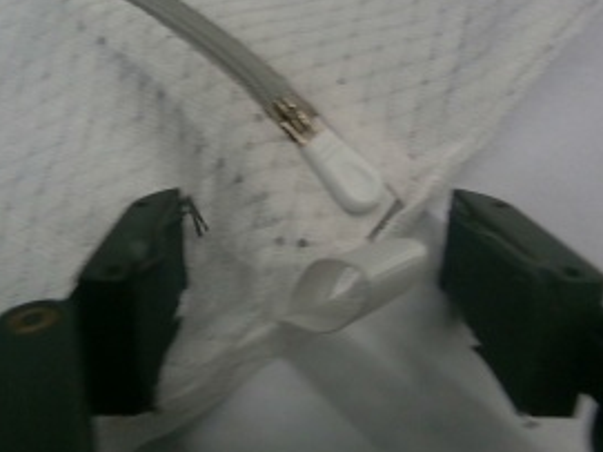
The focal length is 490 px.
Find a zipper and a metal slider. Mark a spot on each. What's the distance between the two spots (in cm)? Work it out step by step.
Zipper: at (350, 179), depth ≈ 9.9 cm
Metal slider: at (294, 116), depth ≈ 10.4 cm
Gap across the image ≈ 1.8 cm
Depth gap = 10.4 - 9.9 = 0.5 cm
Straight-line distance = √(gap across the image² + depth gap²) = √(1.8² + 0.5²) = 1.9 cm
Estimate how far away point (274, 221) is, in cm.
9.7
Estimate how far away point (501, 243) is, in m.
0.075
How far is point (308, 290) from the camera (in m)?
0.089
